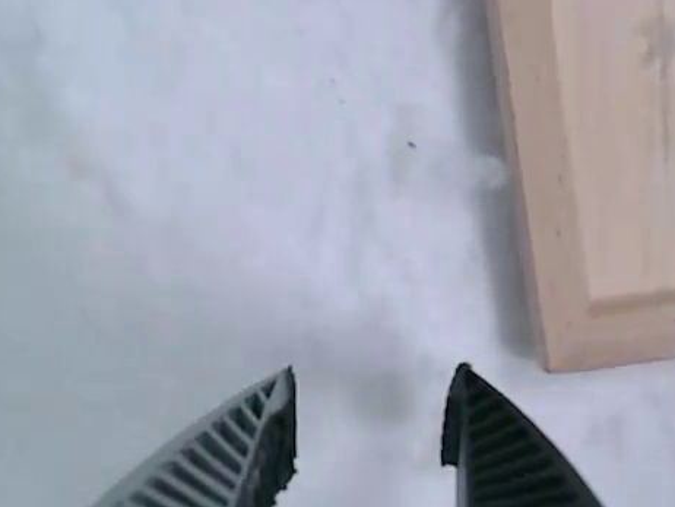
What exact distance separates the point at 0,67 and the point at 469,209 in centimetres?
10.2

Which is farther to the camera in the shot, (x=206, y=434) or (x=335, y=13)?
(x=335, y=13)

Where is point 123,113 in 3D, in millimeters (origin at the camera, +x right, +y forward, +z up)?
(-44, 138, 29)

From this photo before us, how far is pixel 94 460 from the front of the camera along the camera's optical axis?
0.14 metres

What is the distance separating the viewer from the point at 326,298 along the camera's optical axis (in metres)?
0.14

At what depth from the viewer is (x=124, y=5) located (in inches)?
5.39

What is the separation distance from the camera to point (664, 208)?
132 mm

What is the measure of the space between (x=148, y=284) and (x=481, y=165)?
0.07 metres

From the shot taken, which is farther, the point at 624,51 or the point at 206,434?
the point at 624,51

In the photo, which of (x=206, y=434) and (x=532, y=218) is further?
(x=532, y=218)

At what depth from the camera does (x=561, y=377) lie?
13.7 centimetres

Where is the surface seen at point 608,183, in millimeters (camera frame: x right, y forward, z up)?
(54, 132, 14)

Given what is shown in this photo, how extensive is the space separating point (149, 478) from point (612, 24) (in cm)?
11.7

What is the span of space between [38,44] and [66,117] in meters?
0.02

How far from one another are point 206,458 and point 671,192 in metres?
0.10

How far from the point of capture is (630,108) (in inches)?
5.18

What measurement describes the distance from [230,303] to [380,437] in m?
0.04

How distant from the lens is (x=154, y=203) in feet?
0.46

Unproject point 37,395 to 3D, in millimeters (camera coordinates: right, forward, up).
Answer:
(-65, 143, -31)

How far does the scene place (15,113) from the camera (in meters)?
0.14

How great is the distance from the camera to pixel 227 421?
107mm
